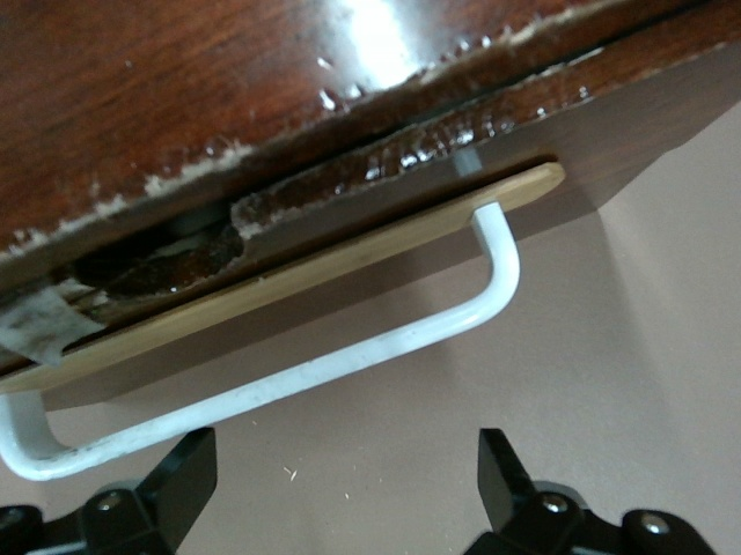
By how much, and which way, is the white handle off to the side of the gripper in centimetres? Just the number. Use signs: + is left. 9
